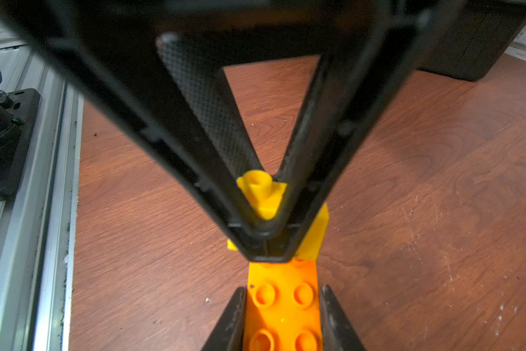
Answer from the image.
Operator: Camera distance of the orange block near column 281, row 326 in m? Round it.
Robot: roughly 0.08 m
